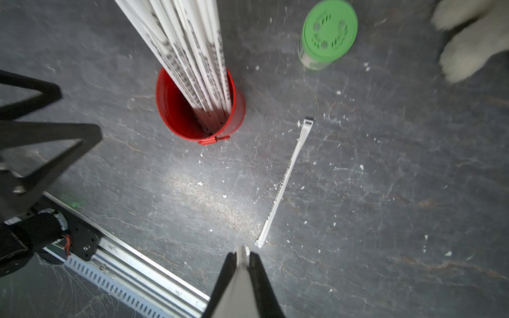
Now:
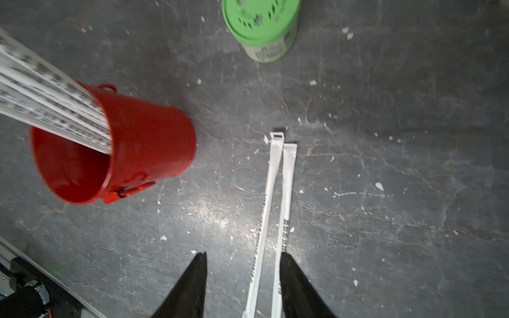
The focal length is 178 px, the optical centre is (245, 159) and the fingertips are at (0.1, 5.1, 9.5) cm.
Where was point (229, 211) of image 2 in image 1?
[260, 169]
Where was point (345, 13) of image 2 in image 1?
[368, 53]
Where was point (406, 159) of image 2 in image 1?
[379, 153]
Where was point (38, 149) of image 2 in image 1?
[161, 91]
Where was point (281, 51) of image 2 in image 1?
[325, 65]
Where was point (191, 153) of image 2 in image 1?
[240, 122]
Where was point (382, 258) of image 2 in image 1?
[352, 210]
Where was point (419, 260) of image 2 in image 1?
[372, 212]
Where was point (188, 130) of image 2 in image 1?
[244, 104]
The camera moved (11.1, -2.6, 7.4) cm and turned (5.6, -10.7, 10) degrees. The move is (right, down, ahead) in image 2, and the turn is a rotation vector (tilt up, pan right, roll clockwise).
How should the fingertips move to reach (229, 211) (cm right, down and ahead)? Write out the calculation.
Same point in image 1: (260, 169)
Lens distortion: small
With the camera's turn undone = (260, 169) rotated by (-5.6, 10.7, -10) degrees = (298, 181)
Parallax in x = 298 - 229 = 69 px
Pixels from centre = 298 - 245 = 53 px
Depth = (focal length * move right - pixels from centre * move ahead) / parallax = (178 * 11.1 - 53 * 7.4) / 69 = (1975.8 - 392.2) / 69 = 1583.6 / 69 = 23.0 cm
Right of the camera: about -2.0 cm
Down from the camera: about 6.3 cm
Offset = (right, down, depth) - fingertips = (-2.0, 6.3, 23.0) - (0.1, 5.1, 9.5) = (-2.1, 1.2, 13.5) cm
Would the fingertips close on that exact spot? no
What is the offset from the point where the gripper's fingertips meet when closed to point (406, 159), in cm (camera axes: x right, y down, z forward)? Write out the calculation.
Same point in image 1: (379, 153)
Lens distortion: small
With the camera's turn undone = (379, 153) rotated by (-5.6, 10.7, -10) degrees = (437, 140)
Parallax in x = 437 - 406 = 31 px
Pixels from centre = 437 - 245 = 192 px
Depth = (focal length * move right - pixels from centre * move ahead) / parallax = (178 * 11.1 - 192 * 7.4) / 31 = (1975.8 - 1420.8) / 31 = 555 / 31 = 17.9 cm
Right of the camera = (x - centre x) * depth / focal length = (406 - 245) * 17.9 / 178 = 16.2 cm
Down from the camera = (y - centre y) * depth / focal length = (159 - 159) * 17.9 / 178 = 0.0 cm
Offset = (right, down, depth) - fingertips = (16.2, 0.0, 17.9) - (0.1, 5.1, 9.5) = (16.1, -5.1, 8.4) cm
Would the fingertips close on that exact spot? no
